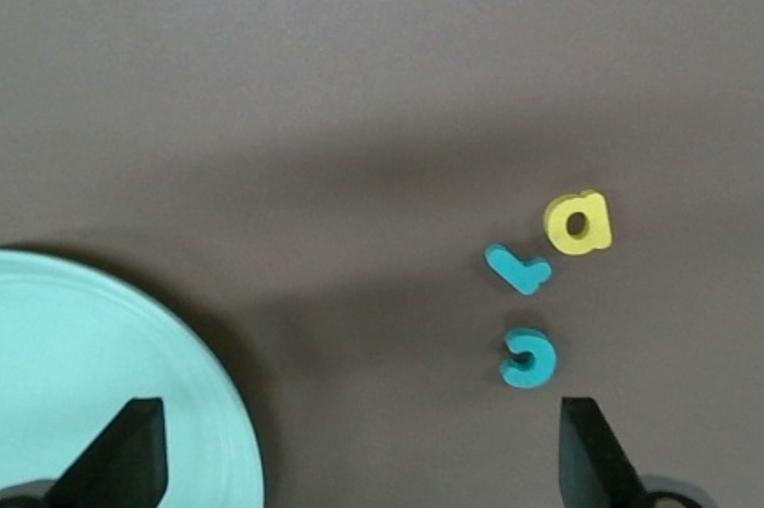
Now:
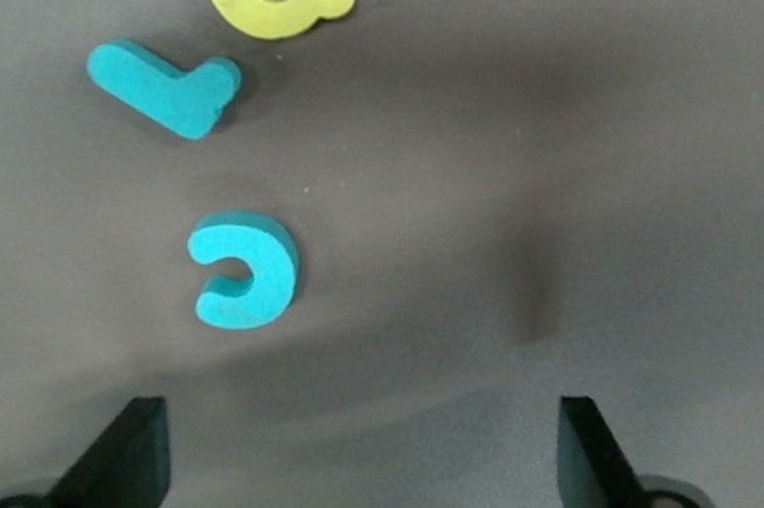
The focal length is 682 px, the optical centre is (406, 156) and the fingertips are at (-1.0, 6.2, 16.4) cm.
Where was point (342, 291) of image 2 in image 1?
[571, 374]
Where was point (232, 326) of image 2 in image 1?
[518, 385]
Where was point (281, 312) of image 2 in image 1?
[544, 382]
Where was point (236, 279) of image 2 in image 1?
[519, 361]
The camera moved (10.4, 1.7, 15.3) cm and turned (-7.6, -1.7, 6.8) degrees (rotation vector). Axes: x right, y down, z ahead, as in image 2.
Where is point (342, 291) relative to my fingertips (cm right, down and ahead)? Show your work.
Same point in image 1: (571, 374)
Lens distortion: small
Corrected for the turn = (571, 374) rotated by (7.6, 1.7, -6.8) degrees = (606, 258)
Parallax in x = 606 - 342 = 264 px
Pixels from centre = 606 - 406 = 200 px
Depth = (focal length · move right - pixels from centre · move ahead) / parallax = (682 · 10.4 - 200 · 15.3) / 264 = (7092.8 - 3060) / 264 = 4032.8 / 264 = 15.3 cm
Right of the camera = (x - centre x) · depth / focal length = (342 - 406) · 15.3 / 682 = -1.4 cm
Down from the camera = (y - centre y) · depth / focal length = (291 - 156) · 15.3 / 682 = 3.0 cm
Offset = (right, down, depth) - fingertips = (-1.4, 3.0, 15.3) - (-1.0, 6.2, 16.4) = (-0.4, -3.2, -1.1) cm
Between the fingers? no
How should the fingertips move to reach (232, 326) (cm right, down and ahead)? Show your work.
Same point in image 1: (518, 385)
Lens distortion: small
Corrected for the turn = (518, 385) rotated by (7.6, 1.7, -6.8) degrees = (555, 274)
Parallax in x = 555 - 232 = 323 px
Pixels from centre = 555 - 406 = 149 px
Depth = (focal length · move right - pixels from centre · move ahead) / parallax = (682 · 10.4 - 149 · 15.3) / 323 = (7092.8 - 2279.7) / 323 = 4813.1 / 323 = 14.9 cm
Right of the camera = (x - centre x) · depth / focal length = (232 - 406) · 14.9 / 682 = -3.8 cm
Down from the camera = (y - centre y) · depth / focal length = (326 - 156) · 14.9 / 682 = 3.7 cm
Offset = (right, down, depth) - fingertips = (-3.8, 3.7, 14.9) - (-1.0, 6.2, 16.4) = (-2.8, -2.5, -1.5) cm
Between the fingers? no
